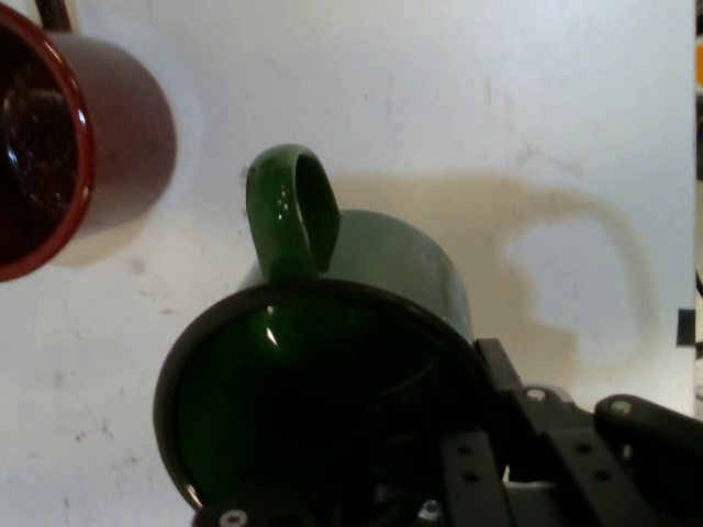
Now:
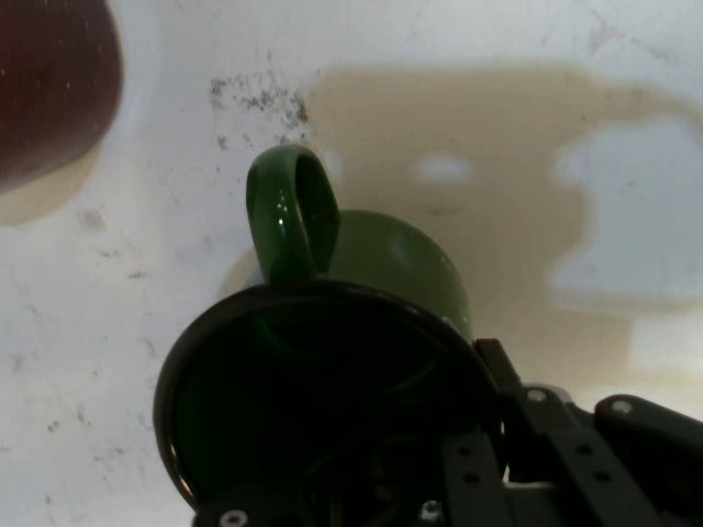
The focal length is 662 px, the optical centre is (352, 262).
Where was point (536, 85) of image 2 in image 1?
[480, 185]
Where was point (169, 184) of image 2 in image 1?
[201, 242]
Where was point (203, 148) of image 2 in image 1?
[230, 216]
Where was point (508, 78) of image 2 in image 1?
[459, 179]
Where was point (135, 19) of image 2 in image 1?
[189, 119]
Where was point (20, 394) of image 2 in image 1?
[56, 407]
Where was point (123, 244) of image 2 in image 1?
[159, 286]
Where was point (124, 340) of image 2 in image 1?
[150, 365]
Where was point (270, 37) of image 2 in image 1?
[288, 139]
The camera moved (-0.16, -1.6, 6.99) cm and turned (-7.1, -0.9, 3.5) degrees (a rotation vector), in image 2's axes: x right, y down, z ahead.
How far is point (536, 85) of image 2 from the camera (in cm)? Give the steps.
Same point in image 1: (480, 185)
Lens distortion: small
Without the rotation = (480, 185) rotated by (7.1, 0.9, -3.5) degrees = (486, 92)
Shift in x = 486 - 536 = -50 px
Pixels from centre = 486 - 352 = 134 px
Depth = (focal length * move right - pixels from centre * move ahead) / shift = (662 * (-0.16) - 134 * 6.99) / (-50) = (-105.92 - 936.66) / (-50) = -1042.58 / (-50) = 20.9 cm
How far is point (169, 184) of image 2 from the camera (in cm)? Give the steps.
Same point in image 1: (201, 242)
Lens distortion: small
Without the rotation = (201, 242) rotated by (7.1, 0.9, -3.5) degrees = (207, 168)
Shift in x = 207 - 169 = 38 px
Pixels from centre = 207 - 352 = -145 px
Depth = (focal length * move right - pixels from centre * move ahead) / shift = (662 * (-0.16) - (-145) * 6.99) / 38 = (-105.92 - (-1013.55)) / 38 = 907.63 / 38 = 23.9 cm
